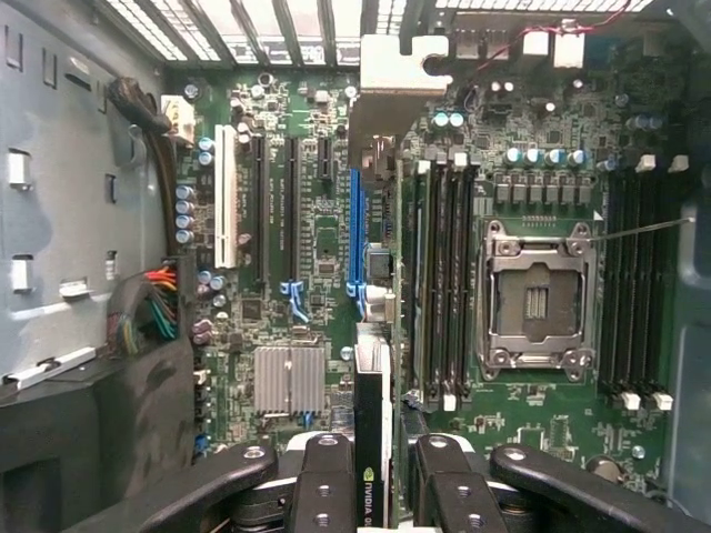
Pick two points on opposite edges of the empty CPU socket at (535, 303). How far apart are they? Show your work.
Physical size ≈ 8.4 cm
Edges: (535, 367), (536, 235)
Size in the image = √((536 - 535)² + (367 - 235)²) = 132 px
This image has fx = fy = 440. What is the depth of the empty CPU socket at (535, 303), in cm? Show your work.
Distance from the camera = focal length · physical size / size in the image = 440 · 8.4 / 132 = 28.0 cm
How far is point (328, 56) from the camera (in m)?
0.254
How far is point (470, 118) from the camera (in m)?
0.273
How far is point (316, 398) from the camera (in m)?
0.280
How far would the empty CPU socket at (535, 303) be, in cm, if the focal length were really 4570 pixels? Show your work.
Distance from the camera = focal length · physical size / size in the image = 4570 · 8.4 / 132 = 290.8 cm
